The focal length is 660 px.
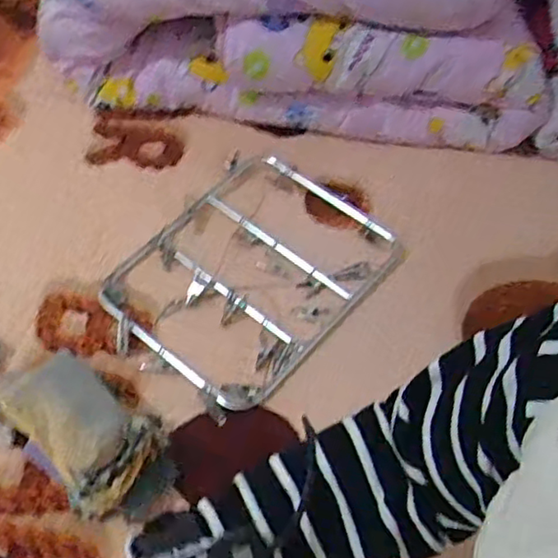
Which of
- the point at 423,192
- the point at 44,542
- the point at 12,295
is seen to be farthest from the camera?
the point at 423,192

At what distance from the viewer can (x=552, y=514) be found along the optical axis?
0.235m

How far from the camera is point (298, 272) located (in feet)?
2.782

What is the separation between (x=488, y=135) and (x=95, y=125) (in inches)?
23.24

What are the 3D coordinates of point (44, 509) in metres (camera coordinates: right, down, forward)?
(-0.233, 0.229, 0.637)

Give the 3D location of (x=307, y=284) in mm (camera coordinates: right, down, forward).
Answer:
(36, 7, 837)

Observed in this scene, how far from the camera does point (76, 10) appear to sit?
903 mm

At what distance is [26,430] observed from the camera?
2.108 ft

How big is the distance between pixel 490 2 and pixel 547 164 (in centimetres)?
26.0

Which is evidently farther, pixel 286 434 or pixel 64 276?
pixel 64 276

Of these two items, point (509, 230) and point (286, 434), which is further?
point (509, 230)

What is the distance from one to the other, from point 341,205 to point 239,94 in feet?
0.763

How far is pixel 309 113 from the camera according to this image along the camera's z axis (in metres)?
0.995

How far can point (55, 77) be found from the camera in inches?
38.76

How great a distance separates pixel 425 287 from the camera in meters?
0.856

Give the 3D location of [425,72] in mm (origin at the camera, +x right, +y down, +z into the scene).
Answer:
(211, -298, 967)

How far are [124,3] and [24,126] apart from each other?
230 mm

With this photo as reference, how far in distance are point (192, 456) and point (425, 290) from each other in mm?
370

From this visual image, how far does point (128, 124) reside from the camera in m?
0.985

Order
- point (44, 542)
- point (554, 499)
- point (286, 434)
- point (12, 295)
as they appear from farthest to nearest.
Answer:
point (12, 295), point (286, 434), point (44, 542), point (554, 499)

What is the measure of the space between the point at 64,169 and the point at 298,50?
368mm

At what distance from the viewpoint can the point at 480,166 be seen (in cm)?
103.6

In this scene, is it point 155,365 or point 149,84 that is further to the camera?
point 149,84
